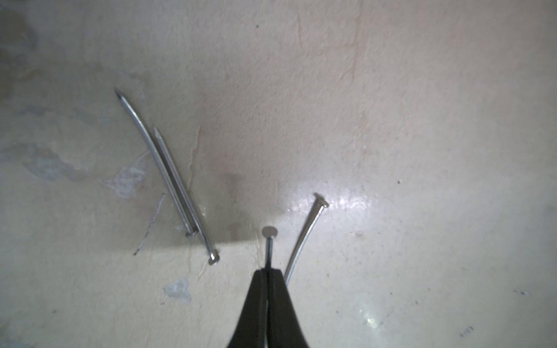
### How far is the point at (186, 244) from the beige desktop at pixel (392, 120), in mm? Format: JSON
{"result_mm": 127}

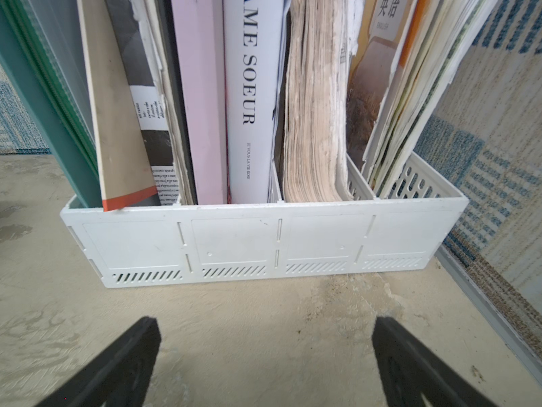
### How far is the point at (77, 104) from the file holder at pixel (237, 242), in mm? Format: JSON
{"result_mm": 140}

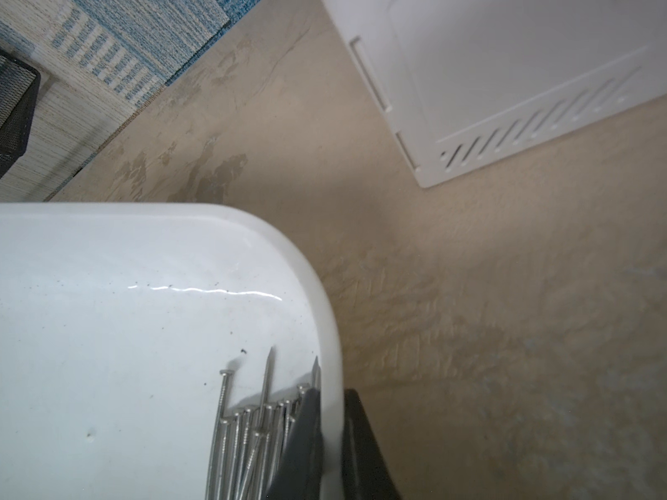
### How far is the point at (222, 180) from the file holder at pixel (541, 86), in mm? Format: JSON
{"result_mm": 210}

